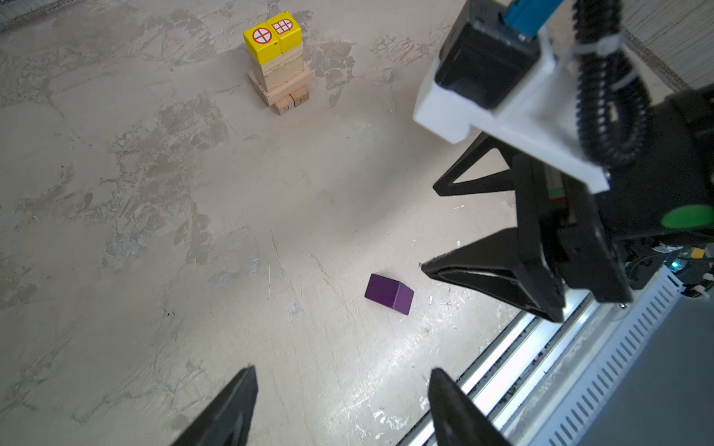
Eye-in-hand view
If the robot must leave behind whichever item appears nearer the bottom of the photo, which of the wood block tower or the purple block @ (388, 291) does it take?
the wood block tower
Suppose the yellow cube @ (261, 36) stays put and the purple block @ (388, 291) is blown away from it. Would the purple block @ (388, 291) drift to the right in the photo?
yes
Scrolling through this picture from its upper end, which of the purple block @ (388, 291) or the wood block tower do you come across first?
the wood block tower
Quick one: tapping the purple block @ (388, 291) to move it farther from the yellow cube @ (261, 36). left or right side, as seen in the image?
left
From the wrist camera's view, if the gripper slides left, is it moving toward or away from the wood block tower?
toward
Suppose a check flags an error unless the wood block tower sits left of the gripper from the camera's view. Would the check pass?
yes
